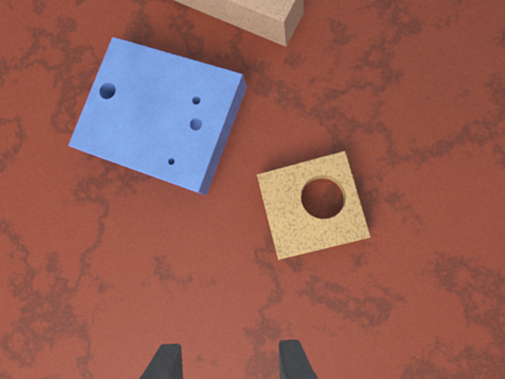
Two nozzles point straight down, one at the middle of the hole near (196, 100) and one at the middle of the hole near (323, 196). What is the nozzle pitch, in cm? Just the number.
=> 15.1
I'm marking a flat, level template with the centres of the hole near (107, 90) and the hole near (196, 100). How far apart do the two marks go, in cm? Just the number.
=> 9.4
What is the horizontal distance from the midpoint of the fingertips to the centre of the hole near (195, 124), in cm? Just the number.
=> 17.3
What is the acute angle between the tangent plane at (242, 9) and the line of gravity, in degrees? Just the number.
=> 1
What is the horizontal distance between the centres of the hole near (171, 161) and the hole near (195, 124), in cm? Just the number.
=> 4.3
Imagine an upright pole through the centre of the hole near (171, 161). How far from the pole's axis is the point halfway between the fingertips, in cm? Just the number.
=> 15.4
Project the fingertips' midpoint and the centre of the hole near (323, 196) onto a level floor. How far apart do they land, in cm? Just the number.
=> 10.0
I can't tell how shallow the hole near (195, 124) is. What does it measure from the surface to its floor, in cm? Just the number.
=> 0.8
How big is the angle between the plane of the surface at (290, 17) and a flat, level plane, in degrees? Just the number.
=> 89
